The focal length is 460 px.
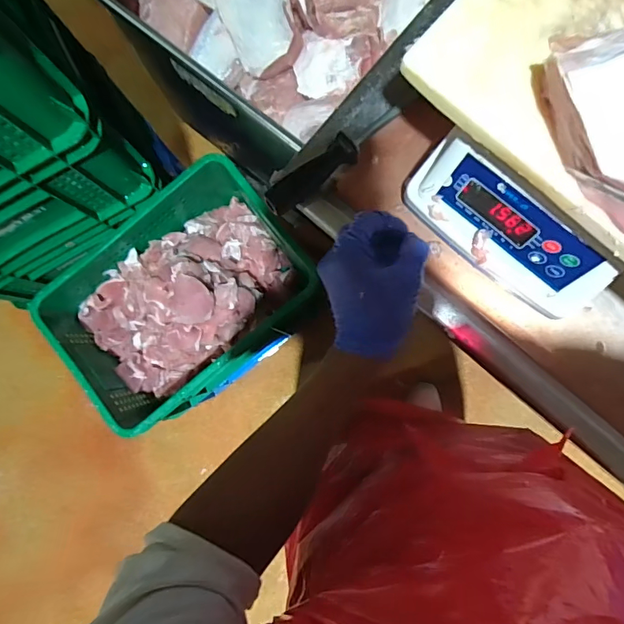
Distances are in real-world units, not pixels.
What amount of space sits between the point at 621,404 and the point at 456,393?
2.780 feet

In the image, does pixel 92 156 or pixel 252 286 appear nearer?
pixel 92 156

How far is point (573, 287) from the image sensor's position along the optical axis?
1.836ft

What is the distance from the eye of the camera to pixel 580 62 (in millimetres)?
348

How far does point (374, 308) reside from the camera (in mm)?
382

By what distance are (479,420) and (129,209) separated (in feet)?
3.69

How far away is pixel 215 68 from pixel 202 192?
31.5cm

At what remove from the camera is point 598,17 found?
40.8 centimetres

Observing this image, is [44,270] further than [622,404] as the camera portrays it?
Yes

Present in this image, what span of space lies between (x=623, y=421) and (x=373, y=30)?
0.67 metres

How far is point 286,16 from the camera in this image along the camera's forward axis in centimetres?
75.7

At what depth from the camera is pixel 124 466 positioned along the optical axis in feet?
4.69

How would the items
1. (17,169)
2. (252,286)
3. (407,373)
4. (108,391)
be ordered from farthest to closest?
(407,373)
(252,286)
(108,391)
(17,169)

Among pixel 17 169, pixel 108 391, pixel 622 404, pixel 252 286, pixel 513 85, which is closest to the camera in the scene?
pixel 513 85

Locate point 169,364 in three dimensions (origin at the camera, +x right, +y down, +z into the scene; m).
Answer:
(-0.347, 0.128, 1.100)

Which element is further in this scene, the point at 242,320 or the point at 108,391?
the point at 242,320

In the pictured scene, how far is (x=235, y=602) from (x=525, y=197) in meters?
0.43

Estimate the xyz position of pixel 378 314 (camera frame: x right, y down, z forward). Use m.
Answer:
(0.054, 0.003, 0.384)

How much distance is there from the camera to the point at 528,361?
1.786 ft

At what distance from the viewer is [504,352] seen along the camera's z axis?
0.54 m

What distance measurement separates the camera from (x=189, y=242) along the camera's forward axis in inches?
42.42

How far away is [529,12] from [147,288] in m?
0.82

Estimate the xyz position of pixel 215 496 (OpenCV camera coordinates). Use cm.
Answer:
(-7.8, 15.0, 36.6)
